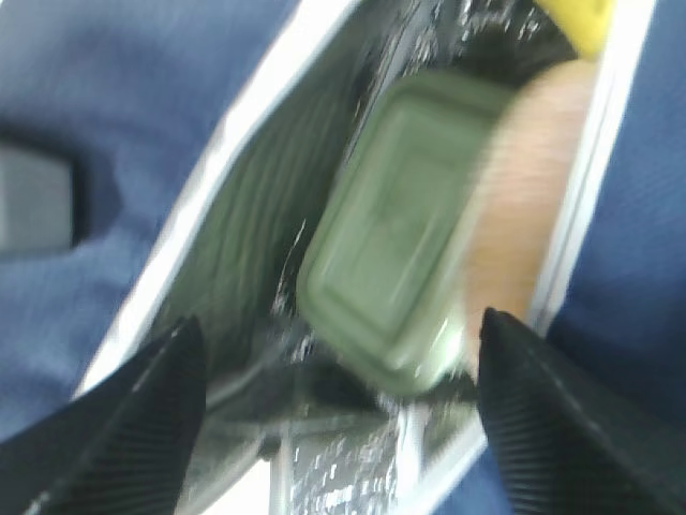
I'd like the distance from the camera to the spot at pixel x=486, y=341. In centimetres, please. 11.2 centimetres.
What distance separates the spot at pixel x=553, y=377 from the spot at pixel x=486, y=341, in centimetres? 2.4 centimetres.
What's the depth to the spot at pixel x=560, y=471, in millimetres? 81 millimetres.
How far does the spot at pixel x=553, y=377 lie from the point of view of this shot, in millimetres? 88 millimetres.
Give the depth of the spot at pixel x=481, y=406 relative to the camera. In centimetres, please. 11.7 centimetres.
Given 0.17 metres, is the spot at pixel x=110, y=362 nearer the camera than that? Yes.
